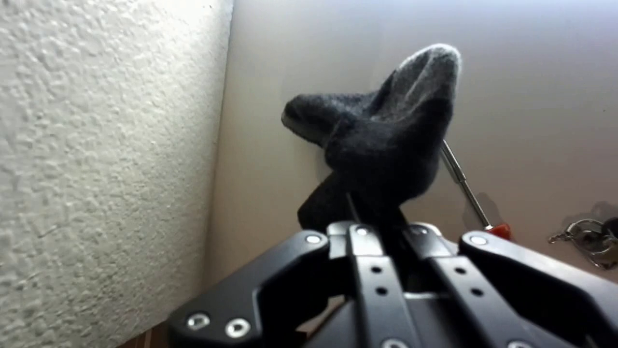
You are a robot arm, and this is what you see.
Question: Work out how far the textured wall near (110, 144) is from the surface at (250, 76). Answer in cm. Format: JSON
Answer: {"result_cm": 17}

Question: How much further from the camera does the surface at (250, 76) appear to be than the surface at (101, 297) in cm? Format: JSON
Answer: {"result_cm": 14}

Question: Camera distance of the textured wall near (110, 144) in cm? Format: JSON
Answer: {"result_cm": 19}

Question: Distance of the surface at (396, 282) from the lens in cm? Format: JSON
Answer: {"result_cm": 9}

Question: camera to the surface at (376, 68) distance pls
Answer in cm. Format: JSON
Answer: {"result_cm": 32}

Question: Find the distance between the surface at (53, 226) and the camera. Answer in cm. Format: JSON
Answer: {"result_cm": 16}

